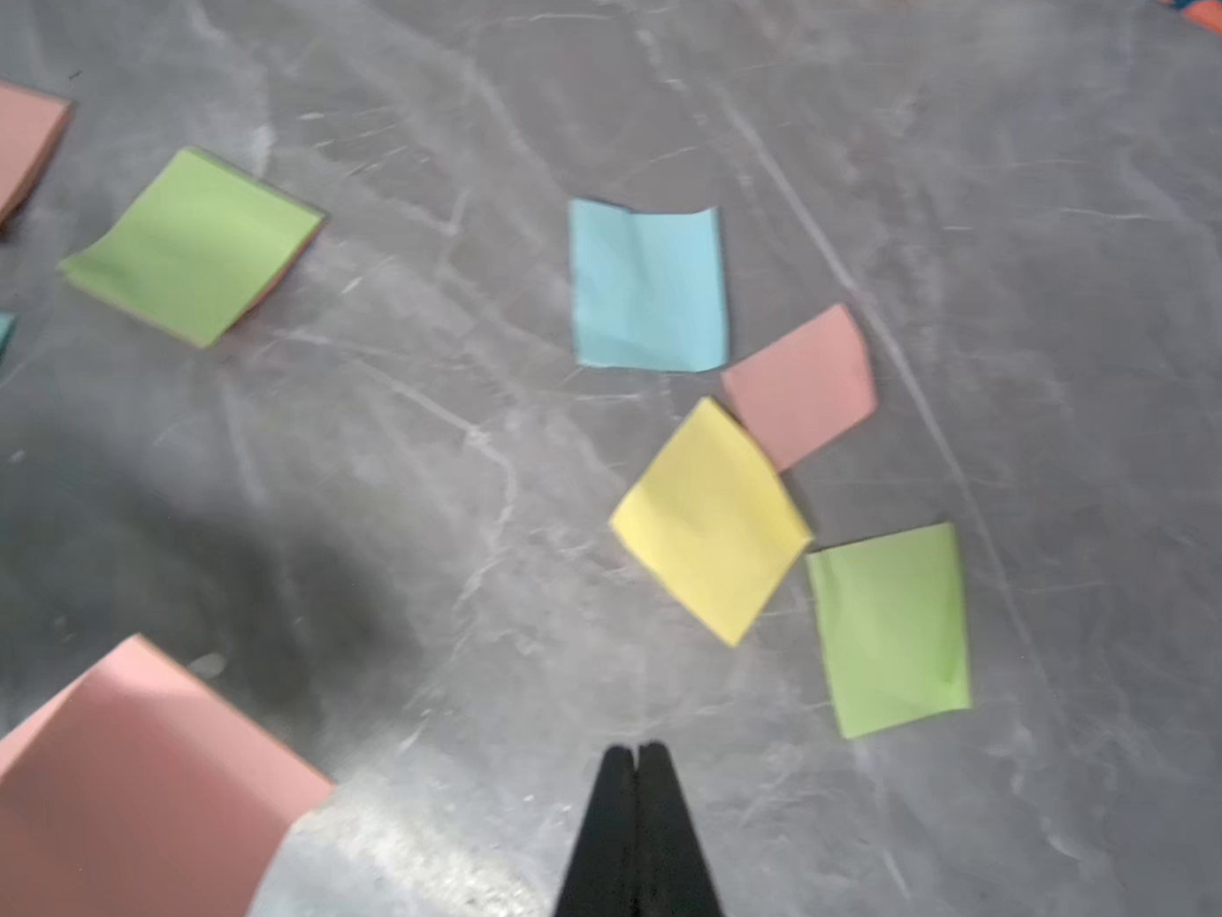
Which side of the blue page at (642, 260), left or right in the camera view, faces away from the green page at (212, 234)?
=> Right
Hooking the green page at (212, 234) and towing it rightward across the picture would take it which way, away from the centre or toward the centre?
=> Toward the centre
